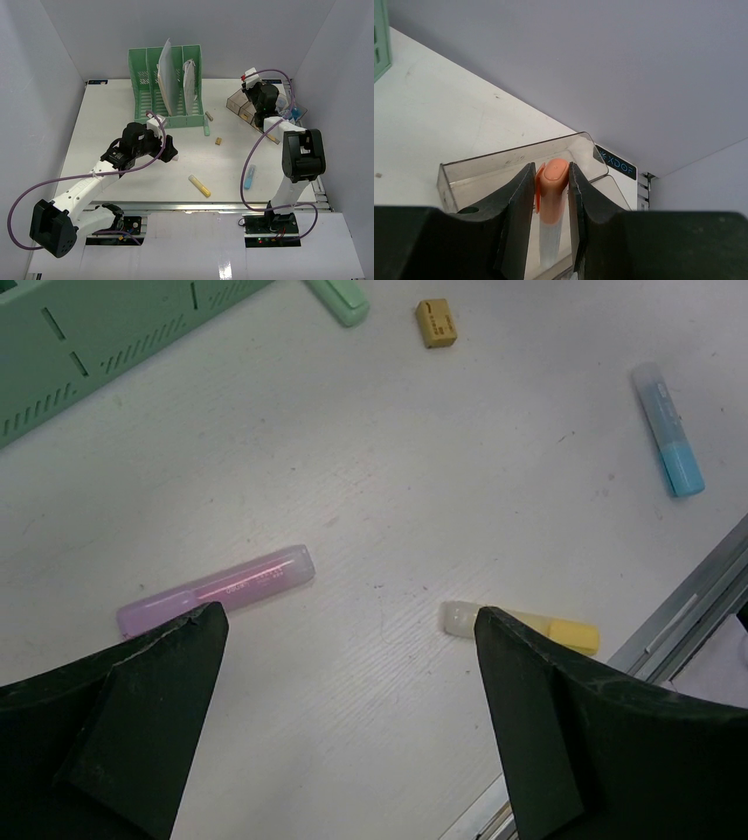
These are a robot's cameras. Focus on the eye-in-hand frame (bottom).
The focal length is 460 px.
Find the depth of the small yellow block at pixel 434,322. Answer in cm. around 33.9 cm
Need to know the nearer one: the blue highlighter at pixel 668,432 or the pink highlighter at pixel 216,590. the pink highlighter
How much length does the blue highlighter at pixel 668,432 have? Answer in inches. around 4.8 in
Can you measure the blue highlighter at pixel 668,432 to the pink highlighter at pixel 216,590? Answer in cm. around 37.8 cm
